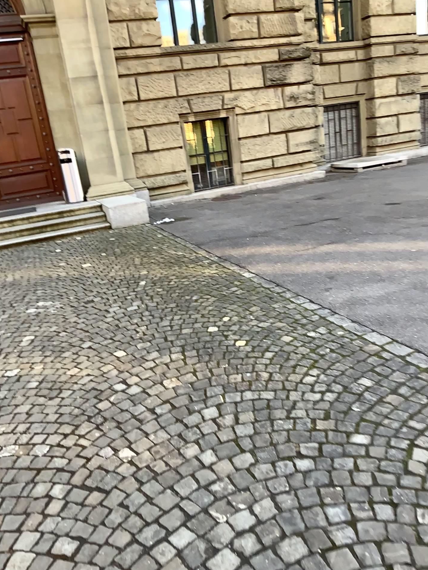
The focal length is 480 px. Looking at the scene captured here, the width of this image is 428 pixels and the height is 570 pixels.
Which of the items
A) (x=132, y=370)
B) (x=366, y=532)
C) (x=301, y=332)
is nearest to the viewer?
(x=366, y=532)

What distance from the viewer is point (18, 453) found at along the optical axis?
8.11 feet

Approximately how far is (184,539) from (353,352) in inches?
64.9

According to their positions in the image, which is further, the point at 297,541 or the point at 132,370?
the point at 132,370

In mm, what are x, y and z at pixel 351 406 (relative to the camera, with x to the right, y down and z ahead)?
(710, 632, 2483)

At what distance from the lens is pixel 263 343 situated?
329 centimetres

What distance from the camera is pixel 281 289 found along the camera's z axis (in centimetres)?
425

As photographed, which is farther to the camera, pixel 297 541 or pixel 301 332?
pixel 301 332

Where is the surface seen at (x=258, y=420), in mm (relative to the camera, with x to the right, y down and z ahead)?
(232, 701, 2480)

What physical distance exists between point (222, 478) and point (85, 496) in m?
0.61

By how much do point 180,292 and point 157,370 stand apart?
147 centimetres

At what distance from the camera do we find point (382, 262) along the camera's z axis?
461 cm

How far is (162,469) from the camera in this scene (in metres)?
2.22

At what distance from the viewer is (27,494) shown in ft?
7.15

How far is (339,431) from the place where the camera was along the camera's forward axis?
2.31m

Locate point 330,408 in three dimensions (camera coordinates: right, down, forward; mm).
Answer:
(606, 645, 2488)

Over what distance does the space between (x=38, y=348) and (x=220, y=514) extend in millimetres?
2310

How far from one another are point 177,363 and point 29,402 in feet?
3.10

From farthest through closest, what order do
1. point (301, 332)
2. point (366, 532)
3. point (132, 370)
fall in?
point (301, 332) > point (132, 370) > point (366, 532)

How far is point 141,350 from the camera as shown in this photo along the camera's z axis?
342 cm

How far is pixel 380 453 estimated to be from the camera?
6.99 feet

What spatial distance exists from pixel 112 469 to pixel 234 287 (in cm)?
244
